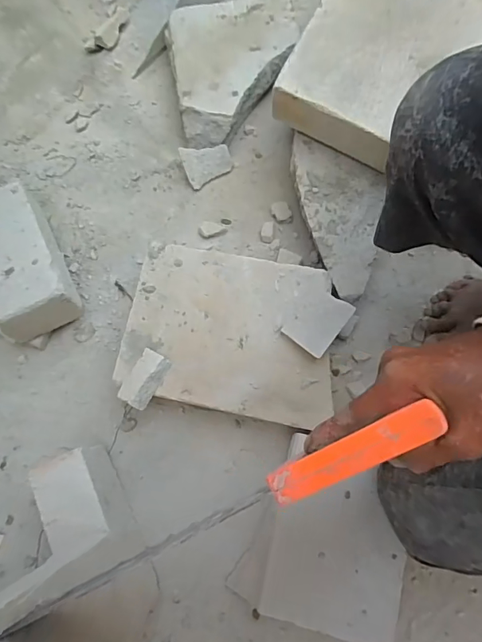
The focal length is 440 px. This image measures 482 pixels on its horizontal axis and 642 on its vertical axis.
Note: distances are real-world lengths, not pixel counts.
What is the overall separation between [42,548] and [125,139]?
0.62 m

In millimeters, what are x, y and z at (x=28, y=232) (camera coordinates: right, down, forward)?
(-282, -117, 586)

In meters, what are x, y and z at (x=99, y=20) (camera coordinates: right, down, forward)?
(-0.255, -0.541, 0.810)

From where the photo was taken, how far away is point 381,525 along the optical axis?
0.50m

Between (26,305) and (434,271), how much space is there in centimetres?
56.1

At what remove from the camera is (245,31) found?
0.70 metres

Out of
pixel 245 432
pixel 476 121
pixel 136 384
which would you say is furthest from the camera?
pixel 245 432

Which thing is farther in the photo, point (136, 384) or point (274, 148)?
point (274, 148)

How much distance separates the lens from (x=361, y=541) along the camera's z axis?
0.49 m

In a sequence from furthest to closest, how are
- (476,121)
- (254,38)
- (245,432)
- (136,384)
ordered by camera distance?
(254,38), (245,432), (136,384), (476,121)

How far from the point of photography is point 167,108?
755mm

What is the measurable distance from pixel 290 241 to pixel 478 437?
0.47 m

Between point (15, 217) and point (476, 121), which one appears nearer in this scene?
point (476, 121)

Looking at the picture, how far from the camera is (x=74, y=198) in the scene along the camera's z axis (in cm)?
70.8

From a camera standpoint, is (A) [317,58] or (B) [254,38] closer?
(A) [317,58]

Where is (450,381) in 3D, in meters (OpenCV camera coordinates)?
(0.120, 0.035, 0.255)

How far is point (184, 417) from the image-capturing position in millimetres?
602

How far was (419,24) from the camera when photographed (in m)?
0.53

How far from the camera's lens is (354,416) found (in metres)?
0.28

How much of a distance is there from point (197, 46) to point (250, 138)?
154mm

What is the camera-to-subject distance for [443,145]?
31.5cm

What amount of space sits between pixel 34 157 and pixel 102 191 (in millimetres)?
134

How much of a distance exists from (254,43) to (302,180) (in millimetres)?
266
